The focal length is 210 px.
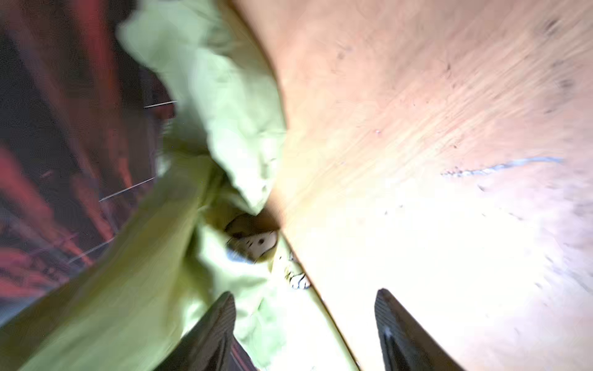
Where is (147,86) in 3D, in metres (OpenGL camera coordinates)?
(-0.264, 0.154, -0.350)

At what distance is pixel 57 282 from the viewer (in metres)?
0.60

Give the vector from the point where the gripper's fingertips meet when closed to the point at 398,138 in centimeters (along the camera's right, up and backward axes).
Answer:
(7.7, 8.4, -7.0)

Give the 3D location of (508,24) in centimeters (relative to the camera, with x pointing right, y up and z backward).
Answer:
(10.8, 7.8, -10.8)

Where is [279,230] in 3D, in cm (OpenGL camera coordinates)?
(-3.4, -6.7, -31.4)

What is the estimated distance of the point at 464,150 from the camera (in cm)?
14.0

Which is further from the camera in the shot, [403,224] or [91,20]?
[91,20]

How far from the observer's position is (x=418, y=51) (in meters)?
0.14

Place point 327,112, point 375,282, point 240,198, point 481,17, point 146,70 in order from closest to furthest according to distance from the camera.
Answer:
1. point 481,17
2. point 327,112
3. point 375,282
4. point 240,198
5. point 146,70

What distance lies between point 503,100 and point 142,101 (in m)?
0.48

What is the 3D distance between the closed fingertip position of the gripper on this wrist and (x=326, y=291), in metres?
0.24

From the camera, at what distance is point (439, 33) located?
126 millimetres

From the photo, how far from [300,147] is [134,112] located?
1.110 feet

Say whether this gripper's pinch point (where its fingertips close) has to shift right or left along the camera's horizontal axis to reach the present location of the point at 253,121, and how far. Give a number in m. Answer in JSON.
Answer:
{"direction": "left", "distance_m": 0.049}

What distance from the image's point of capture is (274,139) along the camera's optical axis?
0.23m

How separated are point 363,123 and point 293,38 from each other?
0.317 feet

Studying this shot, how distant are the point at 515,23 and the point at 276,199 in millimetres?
261

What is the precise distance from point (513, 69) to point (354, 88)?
94mm

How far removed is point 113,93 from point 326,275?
416mm

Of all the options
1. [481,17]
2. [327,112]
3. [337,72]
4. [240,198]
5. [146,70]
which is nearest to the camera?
[481,17]

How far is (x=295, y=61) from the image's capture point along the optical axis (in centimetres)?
19.5

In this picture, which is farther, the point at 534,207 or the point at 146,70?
the point at 146,70

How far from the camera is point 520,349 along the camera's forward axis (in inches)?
6.50

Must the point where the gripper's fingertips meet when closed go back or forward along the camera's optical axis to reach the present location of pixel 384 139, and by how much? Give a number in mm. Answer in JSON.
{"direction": "forward", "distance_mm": 76}

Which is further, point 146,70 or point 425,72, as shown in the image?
point 146,70

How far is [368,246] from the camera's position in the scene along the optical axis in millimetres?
223

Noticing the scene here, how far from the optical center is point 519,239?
139mm
